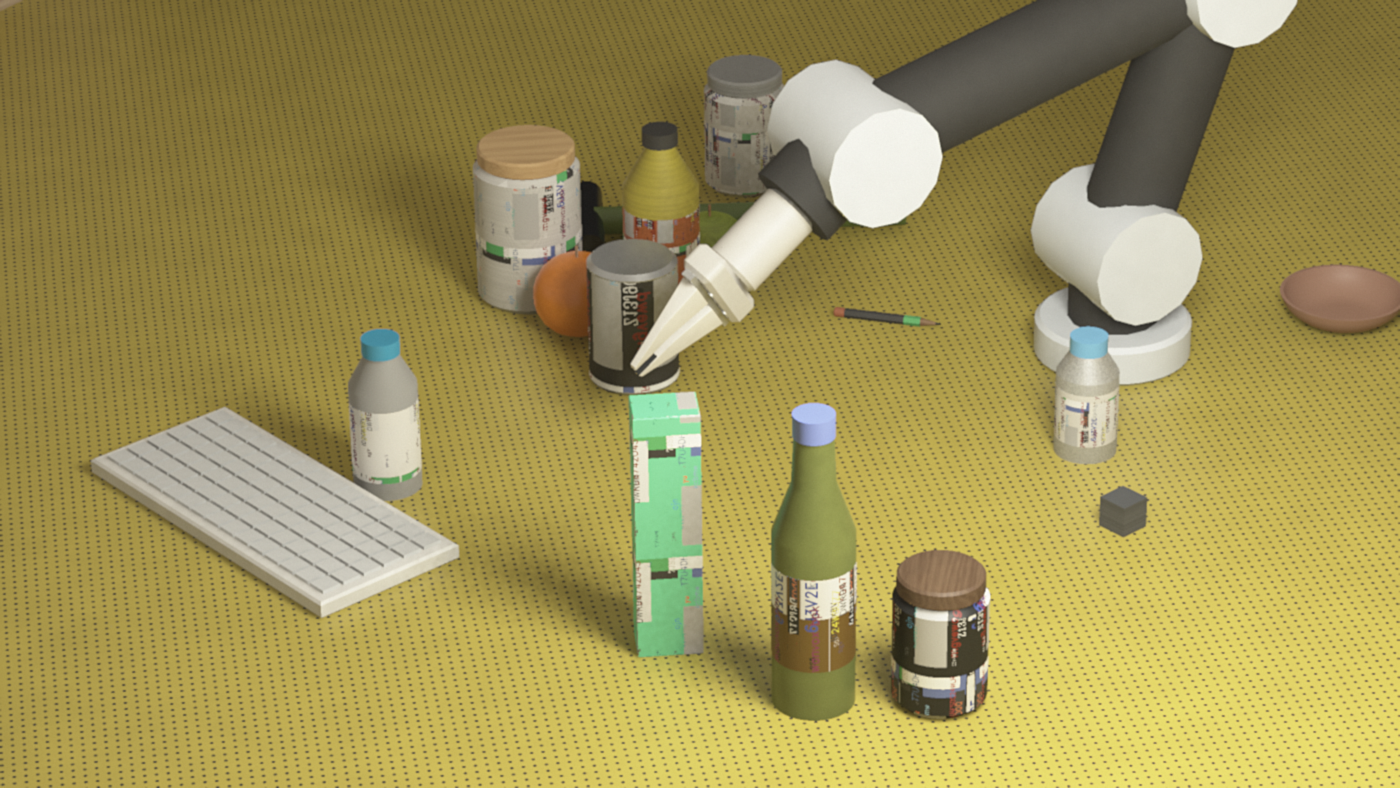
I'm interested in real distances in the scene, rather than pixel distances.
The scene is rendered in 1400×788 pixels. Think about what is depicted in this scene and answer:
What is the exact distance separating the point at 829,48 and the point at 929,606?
1206mm

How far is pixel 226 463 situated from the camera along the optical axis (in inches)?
124.23

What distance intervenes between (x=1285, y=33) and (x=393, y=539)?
127.7cm

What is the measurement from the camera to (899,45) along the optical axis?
153.95 inches

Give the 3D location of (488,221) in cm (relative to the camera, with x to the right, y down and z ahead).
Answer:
(-17.8, -14.5, 337.8)

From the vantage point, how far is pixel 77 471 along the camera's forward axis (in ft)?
10.433

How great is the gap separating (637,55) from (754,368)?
2.171 ft

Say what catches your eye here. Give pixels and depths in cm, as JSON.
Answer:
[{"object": "can", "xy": [628, 313], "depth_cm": 324.0}, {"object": "bottle", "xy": [1086, 399], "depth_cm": 314.3}]

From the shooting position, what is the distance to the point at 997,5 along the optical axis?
3.996 m

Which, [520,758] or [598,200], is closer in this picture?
[520,758]

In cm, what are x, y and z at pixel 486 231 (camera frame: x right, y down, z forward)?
(-18.0, -13.7, 338.6)

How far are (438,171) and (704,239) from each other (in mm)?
357

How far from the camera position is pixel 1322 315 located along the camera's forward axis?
133.19 inches

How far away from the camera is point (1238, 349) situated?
3.339m

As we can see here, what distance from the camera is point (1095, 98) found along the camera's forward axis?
3.793 m

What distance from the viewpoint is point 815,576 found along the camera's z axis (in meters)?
2.791

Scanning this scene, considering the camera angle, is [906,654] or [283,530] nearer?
[906,654]

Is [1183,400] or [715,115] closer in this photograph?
[1183,400]
